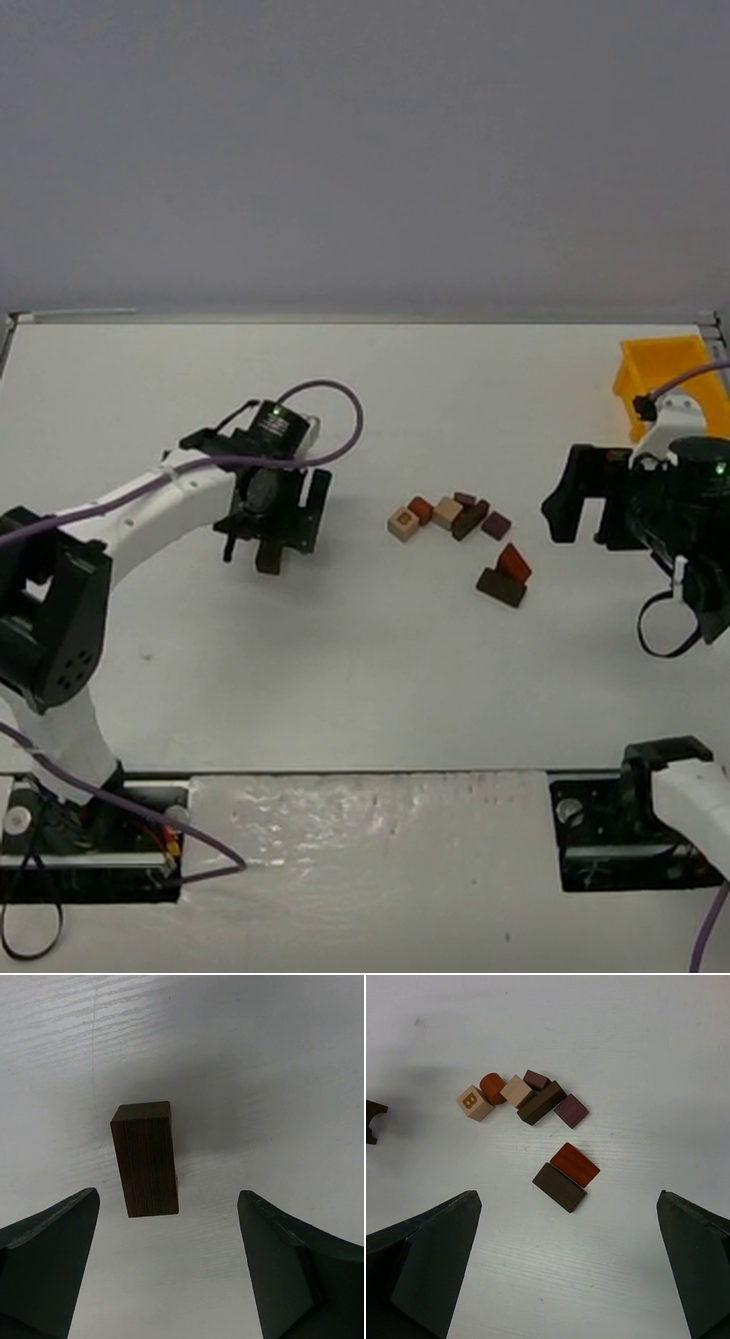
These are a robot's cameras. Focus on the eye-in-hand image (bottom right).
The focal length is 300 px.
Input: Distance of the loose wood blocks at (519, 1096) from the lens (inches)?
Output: About 13.8 in.
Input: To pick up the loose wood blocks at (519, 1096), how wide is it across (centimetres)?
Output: About 3.3 cm.
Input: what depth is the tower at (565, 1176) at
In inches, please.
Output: About 13.6 in.
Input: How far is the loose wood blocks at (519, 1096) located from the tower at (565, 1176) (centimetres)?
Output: About 10.8 cm.
